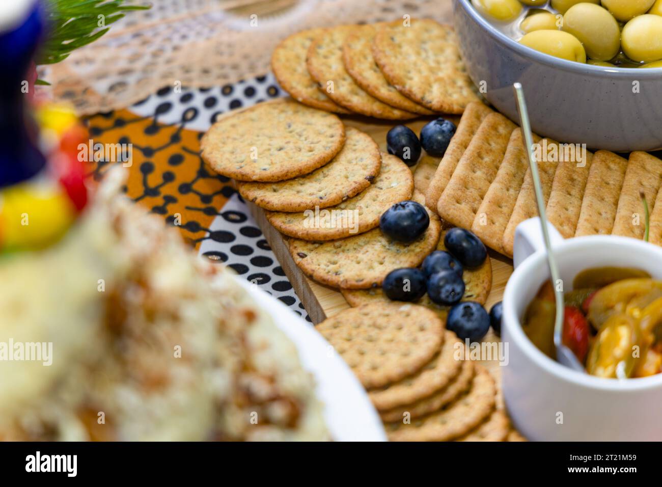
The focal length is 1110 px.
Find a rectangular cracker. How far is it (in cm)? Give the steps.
Location: (502, 193)
Edges: (485, 244), (520, 130)
Size in the image = sqrt((520 - 485)**2 + (244 - 130)**2) = 119 px
Real size ~ 5.2 cm
Distance = focal length * real size / size in the image = 1110 * 5.2 / 119 = 48.5 cm
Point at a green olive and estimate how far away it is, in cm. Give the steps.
Location: (555, 44)
Edges: (522, 37), (585, 52)
Size in the image = sqrt((585 - 522)**2 + (52 - 37)**2) = 65 px
Real size ~ 2.8 cm
Distance = focal length * real size / size in the image = 1110 * 2.8 / 65 = 47.8 cm
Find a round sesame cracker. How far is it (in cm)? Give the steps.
Location: (362, 257)
Edges: (298, 266), (436, 245)
Size in the image = sqrt((436 - 298)**2 + (266 - 245)**2) = 140 px
Real size ~ 6.0 cm
Distance = focal length * real size / size in the image = 1110 * 6.0 / 140 = 47.6 cm
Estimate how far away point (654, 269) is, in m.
0.389
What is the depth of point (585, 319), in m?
0.386
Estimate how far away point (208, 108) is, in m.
0.604
